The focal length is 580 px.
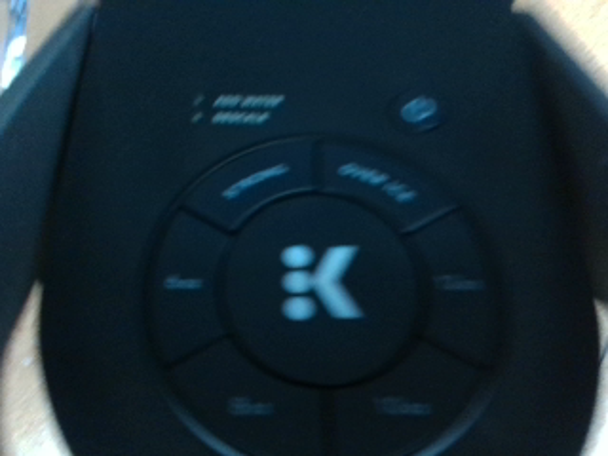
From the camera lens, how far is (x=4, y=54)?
7.07 inches

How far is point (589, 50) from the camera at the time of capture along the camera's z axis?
1.564 ft
